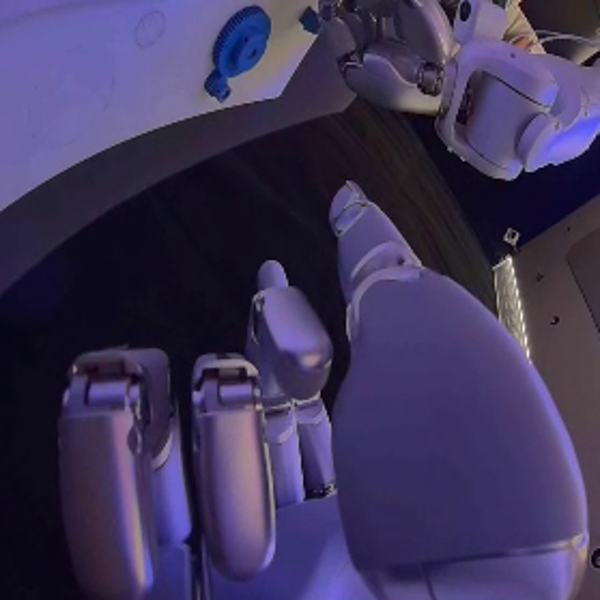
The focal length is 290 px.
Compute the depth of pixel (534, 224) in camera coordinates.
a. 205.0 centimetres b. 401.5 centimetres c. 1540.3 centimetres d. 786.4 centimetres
a

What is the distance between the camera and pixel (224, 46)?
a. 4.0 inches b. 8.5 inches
b

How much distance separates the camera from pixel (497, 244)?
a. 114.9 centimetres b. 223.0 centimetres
b

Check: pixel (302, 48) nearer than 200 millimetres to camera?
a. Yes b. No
b

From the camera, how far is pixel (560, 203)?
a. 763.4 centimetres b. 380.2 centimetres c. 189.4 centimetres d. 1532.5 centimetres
c

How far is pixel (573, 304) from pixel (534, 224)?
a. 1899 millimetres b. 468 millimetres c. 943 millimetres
c

